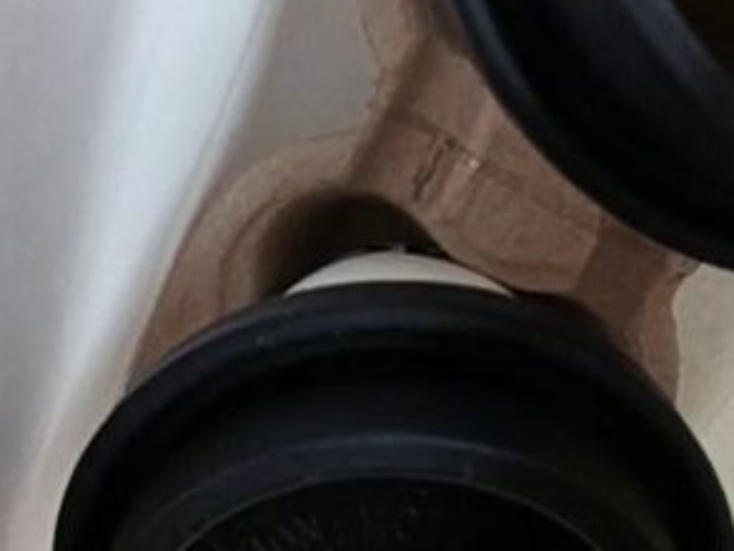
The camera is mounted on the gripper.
Checking: how far is the spot at pixel <141, 467> from my camera right now? Report lengths in cm. Number only.
Answer: 9.1
What is the distance between the spot at pixel <414, 351> and the spot at pixel <164, 454>, measured point to point? Report lengths in cm. Number only.
Answer: 3.0
Estimate depth: the spot at pixel <464, 384>. Report lengths in cm. Number only.
Answer: 8.4
Along the viewing direction, how far away is the spot at pixel <615, 534>? Report lengths in cm. Number only.
Answer: 7.8
What's the distance from my viewpoint to the spot at pixel <164, 454>? Report lengths in cm. Number only.
Answer: 9.0
The spot at pixel <414, 351> — depth? Report lengths in cm. Number only.
Answer: 8.6
What depth would a depth sensor at the camera report for the spot at pixel <665, 544>? Report lengths in cm. Number only.
Answer: 8.0
